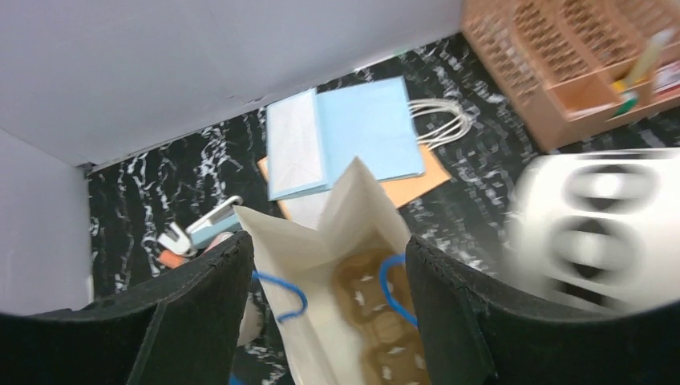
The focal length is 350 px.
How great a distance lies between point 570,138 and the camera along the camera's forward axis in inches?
20.95

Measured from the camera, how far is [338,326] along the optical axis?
1.662 feet

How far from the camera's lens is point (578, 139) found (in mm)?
542

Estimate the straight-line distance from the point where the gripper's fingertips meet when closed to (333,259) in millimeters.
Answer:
383

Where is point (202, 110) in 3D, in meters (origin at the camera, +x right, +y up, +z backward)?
(-0.256, 0.167, -0.674)

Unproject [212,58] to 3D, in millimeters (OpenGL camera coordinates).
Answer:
(-208, 234, -589)

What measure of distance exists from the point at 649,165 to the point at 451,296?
0.214ft

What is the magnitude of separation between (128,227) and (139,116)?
20.5 centimetres

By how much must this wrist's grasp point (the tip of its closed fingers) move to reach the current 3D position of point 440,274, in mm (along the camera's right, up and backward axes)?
(33, -5, 49)

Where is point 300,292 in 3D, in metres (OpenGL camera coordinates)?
(-0.050, -0.145, -0.521)

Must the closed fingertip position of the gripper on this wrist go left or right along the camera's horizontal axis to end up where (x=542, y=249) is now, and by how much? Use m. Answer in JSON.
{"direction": "right", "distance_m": 0.067}

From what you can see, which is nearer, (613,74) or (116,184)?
(613,74)

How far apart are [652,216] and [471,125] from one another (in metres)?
0.541

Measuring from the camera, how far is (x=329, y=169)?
1.918 ft

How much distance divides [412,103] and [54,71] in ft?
1.880

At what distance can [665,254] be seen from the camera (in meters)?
0.082

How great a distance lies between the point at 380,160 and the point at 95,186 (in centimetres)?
55.2

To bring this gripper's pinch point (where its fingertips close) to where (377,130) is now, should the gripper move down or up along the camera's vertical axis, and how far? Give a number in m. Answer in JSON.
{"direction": "up", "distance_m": 0.130}

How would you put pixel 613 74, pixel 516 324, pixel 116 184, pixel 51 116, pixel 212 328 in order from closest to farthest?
pixel 516 324
pixel 212 328
pixel 613 74
pixel 51 116
pixel 116 184

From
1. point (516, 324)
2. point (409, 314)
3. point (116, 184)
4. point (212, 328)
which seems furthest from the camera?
point (116, 184)

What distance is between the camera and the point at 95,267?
23.82 inches

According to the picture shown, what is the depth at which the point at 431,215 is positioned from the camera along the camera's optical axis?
544mm

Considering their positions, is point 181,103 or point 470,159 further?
point 181,103

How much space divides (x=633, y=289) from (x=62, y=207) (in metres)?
0.814

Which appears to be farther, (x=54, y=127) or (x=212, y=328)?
(x=54, y=127)

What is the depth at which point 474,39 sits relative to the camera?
635 millimetres

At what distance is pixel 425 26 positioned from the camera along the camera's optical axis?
67.6 centimetres
